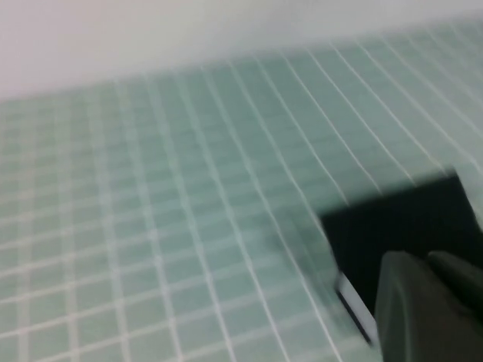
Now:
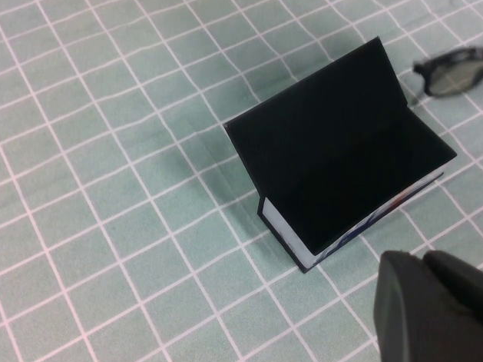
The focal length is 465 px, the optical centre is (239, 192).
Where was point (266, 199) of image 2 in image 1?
[344, 276]
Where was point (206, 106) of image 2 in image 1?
[302, 202]
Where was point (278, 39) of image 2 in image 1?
[368, 161]
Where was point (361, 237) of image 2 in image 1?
hidden
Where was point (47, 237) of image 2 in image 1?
[167, 278]
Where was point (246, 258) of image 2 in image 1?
[319, 320]
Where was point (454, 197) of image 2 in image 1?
out of view
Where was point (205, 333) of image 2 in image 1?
out of view
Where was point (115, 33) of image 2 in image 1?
[242, 145]
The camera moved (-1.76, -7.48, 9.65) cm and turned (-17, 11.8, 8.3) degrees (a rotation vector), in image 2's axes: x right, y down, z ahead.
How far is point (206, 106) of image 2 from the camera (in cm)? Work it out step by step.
Match in image 1: (302, 202)
Lens distortion: small
Without the rotation = (302, 202) rotated by (17, -11.8, -8.3) degrees = (196, 59)
Shift in y = 59 − 106 = -47 px
Pixels from centre = 59 − 192 = -133 px
Depth = (focal length × move down − pixels from centre × move ahead) ÷ shift = (465 × (-7.48) − (-133) × 9.65) ÷ (-47) = (-3478.2 − (-1283.45)) ÷ (-47) = -2194.75 ÷ (-47) = 46.7 cm
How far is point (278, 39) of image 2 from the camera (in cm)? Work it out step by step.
Match in image 1: (368, 161)
Lens distortion: small
Without the rotation = (368, 161) rotated by (17, -11.8, -8.3) degrees = (258, 6)
Shift in y = 6 − 39 = -33 px
Pixels from centre = 6 − 192 = -186 px
Depth = (focal length × move down − pixels from centre × move ahead) ÷ shift = (465 × (-7.48) − (-186) × 9.65) ÷ (-33) = (-3478.2 − (-1794.9)) ÷ (-33) = -1683.3 ÷ (-33) = 51.0 cm
